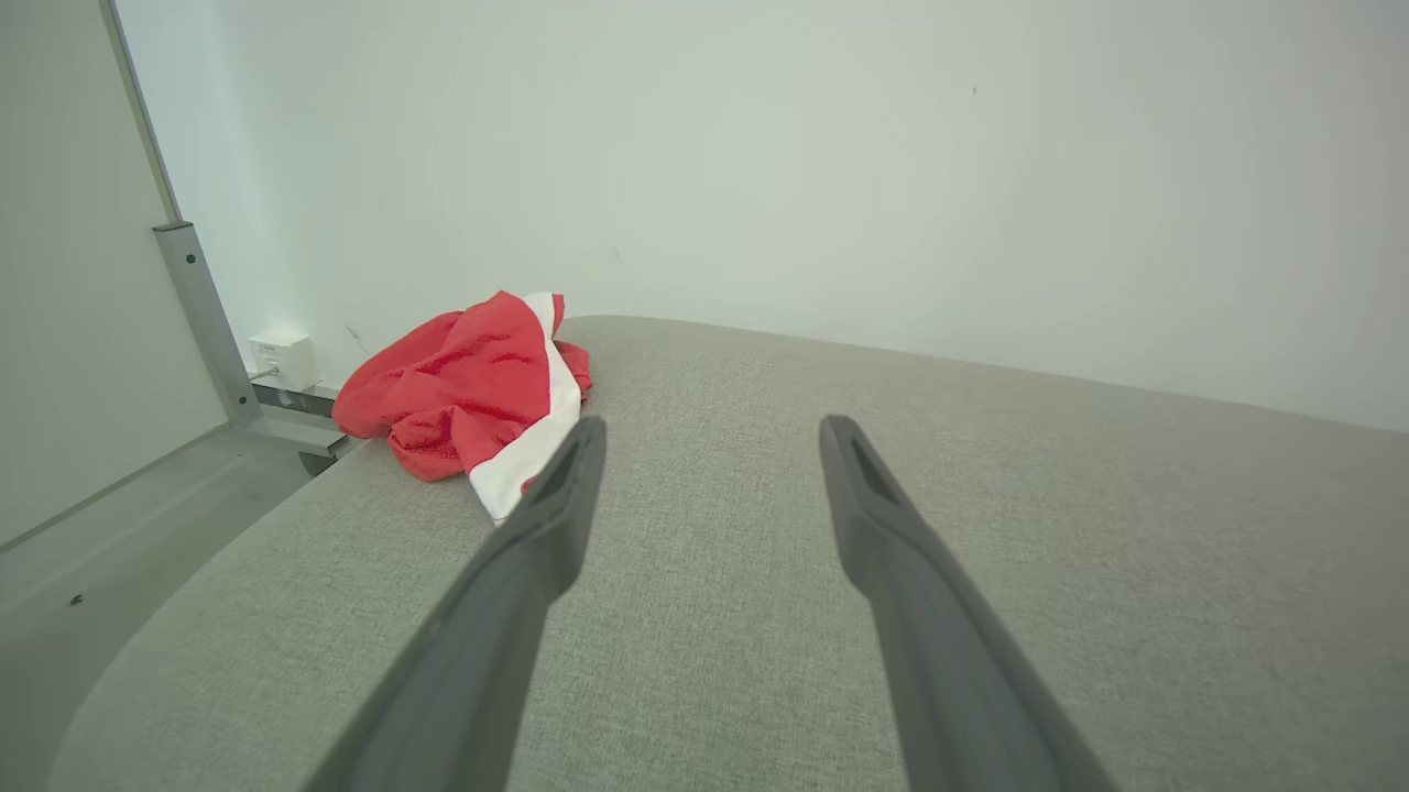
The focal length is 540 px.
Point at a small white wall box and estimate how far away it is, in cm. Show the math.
Location: (282, 353)
Opposite edges: (275, 328), (298, 391)
Size in pixels = sqrt((298 - 275)**2 + (391 - 328)**2) = 67 px
Real size ~ 11.3 cm
Distance = focal length * real size / size in pixels = 540 * 11.3 / 67 = 91.1 cm
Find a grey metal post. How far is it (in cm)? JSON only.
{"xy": [205, 318], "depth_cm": 71.2}
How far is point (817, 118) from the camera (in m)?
0.603
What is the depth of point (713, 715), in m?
0.210
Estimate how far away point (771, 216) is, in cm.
65.9
